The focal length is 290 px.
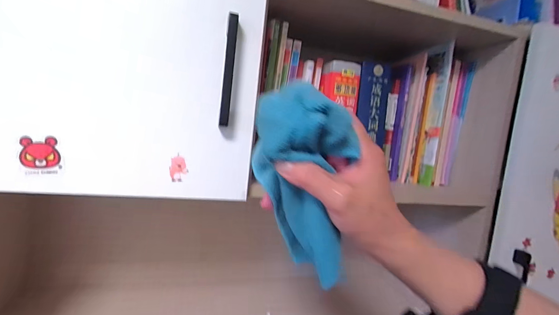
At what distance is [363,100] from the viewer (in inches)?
21.11

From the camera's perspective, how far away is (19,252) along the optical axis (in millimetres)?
572

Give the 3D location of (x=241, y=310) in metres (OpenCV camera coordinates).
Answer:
(-0.078, 0.312, 0.583)

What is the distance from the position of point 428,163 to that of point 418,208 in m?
0.12

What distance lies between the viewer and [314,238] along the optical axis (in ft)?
0.81

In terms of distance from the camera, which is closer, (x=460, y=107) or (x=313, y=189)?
(x=313, y=189)

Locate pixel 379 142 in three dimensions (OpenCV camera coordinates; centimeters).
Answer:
(19.3, -2.9, 55.0)

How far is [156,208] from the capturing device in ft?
2.21

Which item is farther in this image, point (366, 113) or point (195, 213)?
point (195, 213)

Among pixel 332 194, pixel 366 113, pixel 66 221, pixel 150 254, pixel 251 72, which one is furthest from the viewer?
pixel 150 254

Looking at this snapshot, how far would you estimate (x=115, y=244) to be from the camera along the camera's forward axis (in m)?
0.64

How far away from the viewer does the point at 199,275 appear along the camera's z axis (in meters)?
0.69

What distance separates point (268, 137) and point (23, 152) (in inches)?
11.38

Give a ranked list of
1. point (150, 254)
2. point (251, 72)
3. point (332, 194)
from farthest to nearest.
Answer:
point (150, 254) > point (251, 72) > point (332, 194)

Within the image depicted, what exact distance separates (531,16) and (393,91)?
13.45 inches

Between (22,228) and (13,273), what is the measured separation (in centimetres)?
8.7

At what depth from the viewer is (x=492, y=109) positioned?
1.733ft

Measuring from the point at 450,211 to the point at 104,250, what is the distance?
74.2 cm

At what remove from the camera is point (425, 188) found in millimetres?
592

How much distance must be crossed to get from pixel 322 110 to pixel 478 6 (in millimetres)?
761

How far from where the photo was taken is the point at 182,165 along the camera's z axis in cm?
36.3

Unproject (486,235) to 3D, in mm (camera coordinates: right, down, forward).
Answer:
(386, 146, 533)

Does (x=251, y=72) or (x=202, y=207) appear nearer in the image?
(x=251, y=72)
